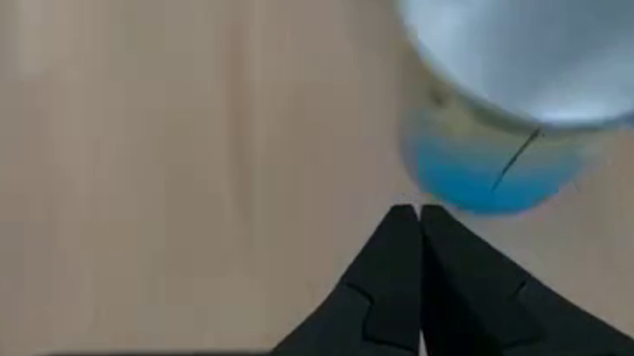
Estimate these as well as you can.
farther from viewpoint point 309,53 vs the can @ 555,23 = Point 309,53.
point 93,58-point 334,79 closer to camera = Point 334,79.
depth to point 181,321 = 21 centimetres.
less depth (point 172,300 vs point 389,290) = Point 389,290.
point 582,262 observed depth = 19 centimetres.
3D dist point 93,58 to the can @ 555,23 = 37 centimetres.
